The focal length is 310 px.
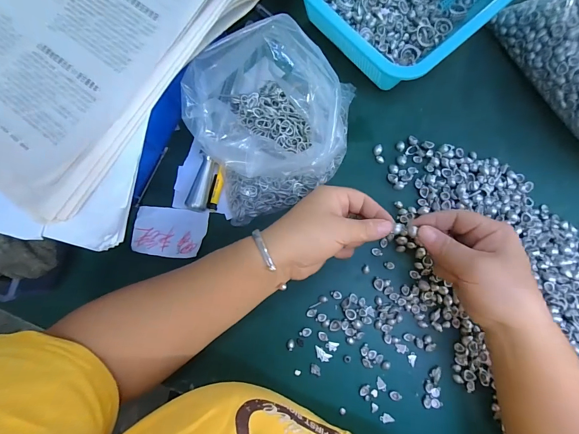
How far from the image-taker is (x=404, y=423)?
29.8 centimetres

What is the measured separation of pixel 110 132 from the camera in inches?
9.89

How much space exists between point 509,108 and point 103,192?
0.454 metres

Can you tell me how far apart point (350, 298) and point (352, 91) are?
0.241 metres

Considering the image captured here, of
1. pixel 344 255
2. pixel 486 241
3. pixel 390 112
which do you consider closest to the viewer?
pixel 486 241

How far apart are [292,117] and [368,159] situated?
0.328 ft

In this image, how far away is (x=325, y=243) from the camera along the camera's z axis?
0.812 ft

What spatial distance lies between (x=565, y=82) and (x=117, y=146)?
448 mm

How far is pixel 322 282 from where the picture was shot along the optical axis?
1.063ft

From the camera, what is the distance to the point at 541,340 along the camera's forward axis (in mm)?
215

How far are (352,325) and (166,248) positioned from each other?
0.696ft

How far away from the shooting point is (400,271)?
324 mm

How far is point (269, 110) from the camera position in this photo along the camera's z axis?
12.40 inches

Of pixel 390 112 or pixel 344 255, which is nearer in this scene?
pixel 344 255

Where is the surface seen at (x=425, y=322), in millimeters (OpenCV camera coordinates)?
(142, 110, 311)

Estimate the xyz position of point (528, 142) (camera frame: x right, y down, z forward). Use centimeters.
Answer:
(28.6, -8.9, 34.9)

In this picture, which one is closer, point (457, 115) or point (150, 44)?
point (150, 44)

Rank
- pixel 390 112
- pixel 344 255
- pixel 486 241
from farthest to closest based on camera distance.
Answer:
1. pixel 390 112
2. pixel 344 255
3. pixel 486 241

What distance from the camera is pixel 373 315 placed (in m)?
0.316

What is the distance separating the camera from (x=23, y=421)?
0.160 m

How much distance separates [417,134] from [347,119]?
85mm

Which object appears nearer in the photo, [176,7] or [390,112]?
[176,7]

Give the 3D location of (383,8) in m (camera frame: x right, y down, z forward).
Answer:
(0.117, -0.255, 0.368)
